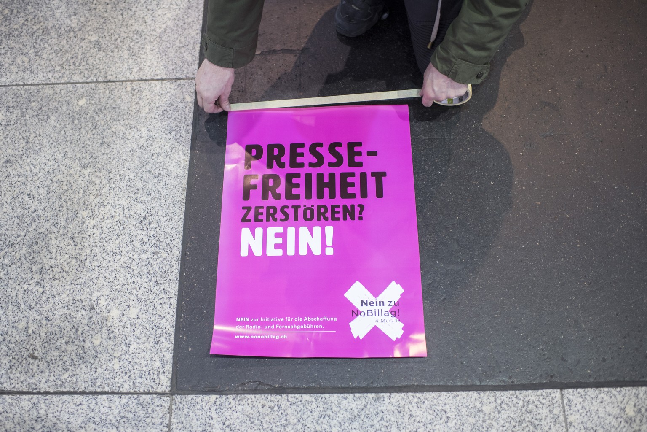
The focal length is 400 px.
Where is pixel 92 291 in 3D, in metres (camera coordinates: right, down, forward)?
(-0.49, 0.16, 0.85)

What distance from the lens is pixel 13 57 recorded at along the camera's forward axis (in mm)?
1015

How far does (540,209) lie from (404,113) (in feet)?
1.18

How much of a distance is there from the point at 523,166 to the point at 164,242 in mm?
802

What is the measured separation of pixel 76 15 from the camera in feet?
3.41

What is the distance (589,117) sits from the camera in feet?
2.99

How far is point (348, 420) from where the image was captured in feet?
2.56

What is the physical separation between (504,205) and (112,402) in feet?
2.96

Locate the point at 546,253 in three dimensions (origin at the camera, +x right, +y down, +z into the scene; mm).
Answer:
(464, 79, 836)

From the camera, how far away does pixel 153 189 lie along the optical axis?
2.95ft

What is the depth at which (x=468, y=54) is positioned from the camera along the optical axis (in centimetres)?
72

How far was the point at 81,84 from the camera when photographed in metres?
0.98

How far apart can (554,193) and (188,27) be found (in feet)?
3.13

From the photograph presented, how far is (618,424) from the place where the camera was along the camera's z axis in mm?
773

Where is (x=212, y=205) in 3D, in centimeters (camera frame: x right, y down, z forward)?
(-24, -2, 88)

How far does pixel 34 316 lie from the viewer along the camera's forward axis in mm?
842

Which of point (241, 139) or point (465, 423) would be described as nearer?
point (465, 423)

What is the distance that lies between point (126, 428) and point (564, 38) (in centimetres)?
130

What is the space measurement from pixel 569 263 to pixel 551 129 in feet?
0.99
